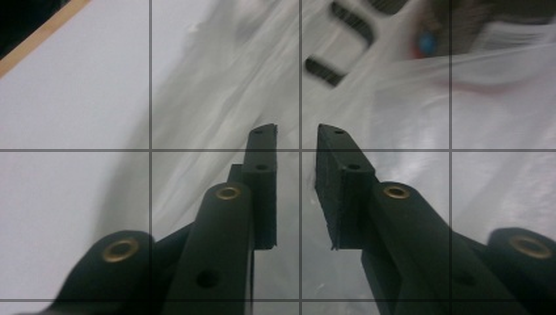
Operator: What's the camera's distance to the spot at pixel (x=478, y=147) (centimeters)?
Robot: 13.3 centimetres
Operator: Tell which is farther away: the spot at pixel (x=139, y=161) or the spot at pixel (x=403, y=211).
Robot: the spot at pixel (x=139, y=161)
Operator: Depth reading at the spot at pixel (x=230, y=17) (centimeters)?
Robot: 20.1 centimetres
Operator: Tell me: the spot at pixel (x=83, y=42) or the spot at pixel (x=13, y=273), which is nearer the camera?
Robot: the spot at pixel (x=13, y=273)
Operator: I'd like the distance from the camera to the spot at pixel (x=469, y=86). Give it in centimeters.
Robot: 13.6 centimetres
